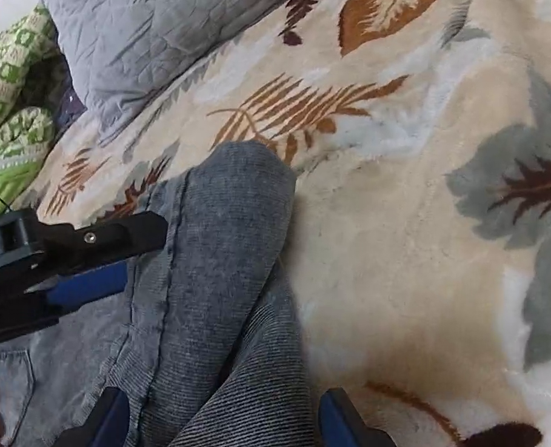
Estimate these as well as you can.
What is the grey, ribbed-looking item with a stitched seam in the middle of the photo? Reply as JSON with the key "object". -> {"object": "piece of clothing, likely pants"}
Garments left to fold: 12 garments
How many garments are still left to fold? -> 12 garments
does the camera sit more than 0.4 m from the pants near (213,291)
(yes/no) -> No
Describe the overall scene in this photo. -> A dark grey garment lies bunched up on a soft cream cover printed with leaves. Dark gripper parts reach in from the left and bottom edges. A grey quilted item and some green and white patterned fabric are in the upper left.
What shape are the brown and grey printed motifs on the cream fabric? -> Leaf shapes
